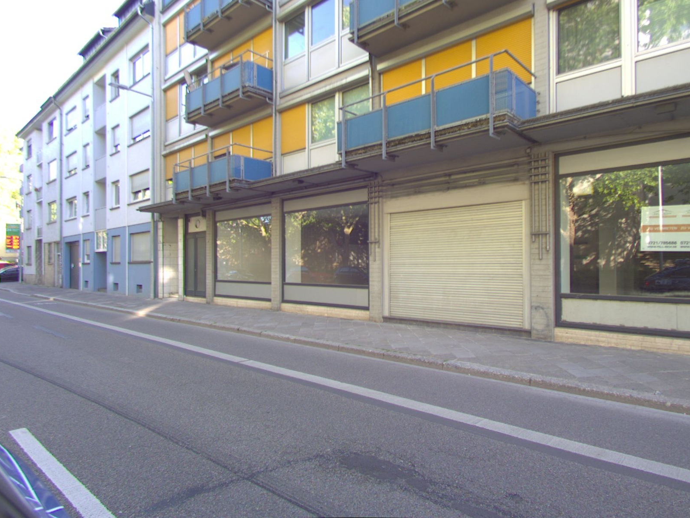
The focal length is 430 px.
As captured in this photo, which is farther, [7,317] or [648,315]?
[7,317]

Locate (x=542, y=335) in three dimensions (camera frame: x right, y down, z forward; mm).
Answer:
(3616, 1356, 7723)

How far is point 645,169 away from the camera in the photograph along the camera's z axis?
7059 mm

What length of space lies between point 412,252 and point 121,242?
57.8ft

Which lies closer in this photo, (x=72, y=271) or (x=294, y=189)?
(x=294, y=189)

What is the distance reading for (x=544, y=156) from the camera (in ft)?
25.3

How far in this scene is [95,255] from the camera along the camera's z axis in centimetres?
2529

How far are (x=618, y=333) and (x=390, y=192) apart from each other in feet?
18.2

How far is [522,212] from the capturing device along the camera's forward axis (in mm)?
8125

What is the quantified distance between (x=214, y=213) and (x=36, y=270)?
27486 mm

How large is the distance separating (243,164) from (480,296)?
302 inches

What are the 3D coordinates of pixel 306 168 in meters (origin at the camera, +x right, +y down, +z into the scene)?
(-1.08, -2.52, 12.38)

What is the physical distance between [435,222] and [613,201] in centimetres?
572

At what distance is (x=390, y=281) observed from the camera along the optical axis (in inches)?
405

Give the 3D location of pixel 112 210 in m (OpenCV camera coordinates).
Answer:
(-12.18, -2.51, 23.10)

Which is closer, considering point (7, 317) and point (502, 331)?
point (502, 331)

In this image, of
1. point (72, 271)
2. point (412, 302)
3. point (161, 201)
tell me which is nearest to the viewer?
point (412, 302)

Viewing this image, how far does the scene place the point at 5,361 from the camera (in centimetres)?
725

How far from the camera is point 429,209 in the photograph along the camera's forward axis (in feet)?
31.4

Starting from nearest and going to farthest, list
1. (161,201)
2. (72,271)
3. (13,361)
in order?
1. (13,361)
2. (161,201)
3. (72,271)

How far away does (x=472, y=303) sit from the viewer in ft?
29.1

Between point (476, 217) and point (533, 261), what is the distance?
1.47 m

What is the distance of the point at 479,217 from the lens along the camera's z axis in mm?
8747
